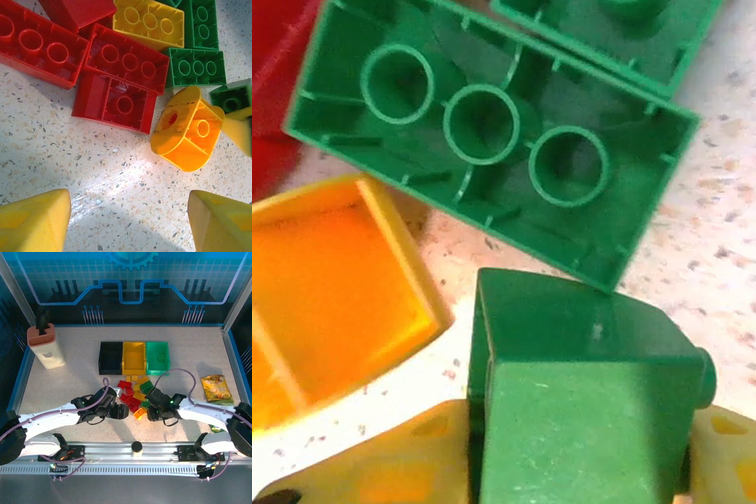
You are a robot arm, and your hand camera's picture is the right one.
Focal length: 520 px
depth of the larger green brick located at 493,136: 4.0in.
pixel 300,276 vs the small green brick located at 586,428 nearer camera: The small green brick located at 586,428.
pixel 393,84 depth value: 3.8in.
sensor-to-pixel 287,392 distance: 3.2in.
